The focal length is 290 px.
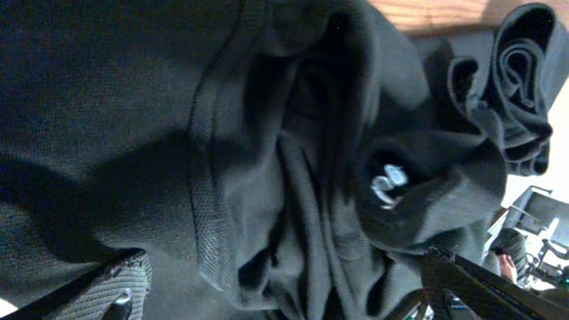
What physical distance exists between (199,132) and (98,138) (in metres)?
0.028

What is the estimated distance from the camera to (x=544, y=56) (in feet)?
0.720

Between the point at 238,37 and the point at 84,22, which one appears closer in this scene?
the point at 84,22

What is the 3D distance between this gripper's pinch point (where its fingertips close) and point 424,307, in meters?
0.346

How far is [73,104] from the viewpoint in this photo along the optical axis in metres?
0.075

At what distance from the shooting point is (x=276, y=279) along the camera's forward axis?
0.453 feet

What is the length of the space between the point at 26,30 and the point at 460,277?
0.401 feet

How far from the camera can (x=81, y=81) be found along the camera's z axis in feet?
0.246

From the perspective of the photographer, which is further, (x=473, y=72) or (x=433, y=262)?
(x=473, y=72)

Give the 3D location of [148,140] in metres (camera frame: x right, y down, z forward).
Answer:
(-0.043, -0.006, 0.089)

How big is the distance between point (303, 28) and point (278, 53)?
0.012 m

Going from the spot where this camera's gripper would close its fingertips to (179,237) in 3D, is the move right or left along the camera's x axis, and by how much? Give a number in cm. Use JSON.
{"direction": "left", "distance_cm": 3.3}

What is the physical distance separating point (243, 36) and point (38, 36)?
54 millimetres

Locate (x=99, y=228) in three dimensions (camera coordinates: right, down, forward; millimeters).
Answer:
(-56, 20, 85)

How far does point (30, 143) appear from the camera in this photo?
7.2 centimetres

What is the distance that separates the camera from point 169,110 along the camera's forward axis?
0.295ft

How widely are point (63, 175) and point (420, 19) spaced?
186mm

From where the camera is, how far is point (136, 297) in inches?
3.45

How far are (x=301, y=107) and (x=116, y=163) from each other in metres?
0.070

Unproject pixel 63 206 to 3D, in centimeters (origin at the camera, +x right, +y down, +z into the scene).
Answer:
(-6.4, 1.3, 8.2)

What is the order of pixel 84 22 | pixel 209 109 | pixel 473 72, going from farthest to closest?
pixel 473 72, pixel 209 109, pixel 84 22

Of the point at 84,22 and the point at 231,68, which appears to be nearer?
the point at 84,22

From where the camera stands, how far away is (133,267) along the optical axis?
8.6cm

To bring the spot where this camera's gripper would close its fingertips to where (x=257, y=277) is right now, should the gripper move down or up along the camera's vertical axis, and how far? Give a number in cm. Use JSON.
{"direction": "down", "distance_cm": 1.8}

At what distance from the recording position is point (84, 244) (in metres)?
0.085

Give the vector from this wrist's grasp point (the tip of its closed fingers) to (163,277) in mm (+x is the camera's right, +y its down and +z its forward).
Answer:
(-48, 13, 18)

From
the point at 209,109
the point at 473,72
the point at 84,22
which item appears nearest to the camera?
the point at 84,22
